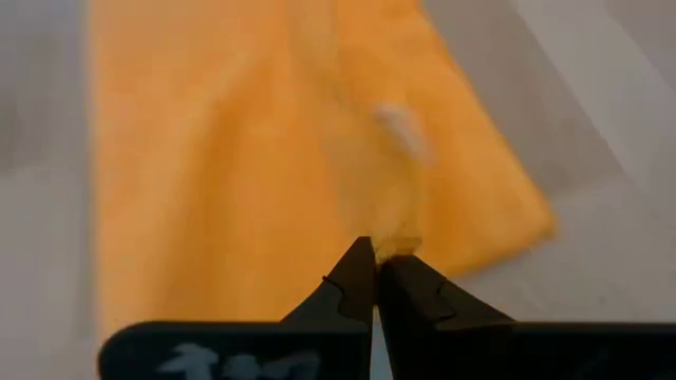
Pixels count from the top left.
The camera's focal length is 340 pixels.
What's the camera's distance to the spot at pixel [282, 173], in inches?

6.6 inches

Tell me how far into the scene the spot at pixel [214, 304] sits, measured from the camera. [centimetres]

14.9 centimetres

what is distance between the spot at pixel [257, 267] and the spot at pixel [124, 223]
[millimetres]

71 millimetres

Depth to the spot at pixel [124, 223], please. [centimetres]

16.5 centimetres

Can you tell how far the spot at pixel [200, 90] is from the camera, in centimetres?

18.7 centimetres

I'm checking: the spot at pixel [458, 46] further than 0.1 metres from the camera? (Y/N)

Y

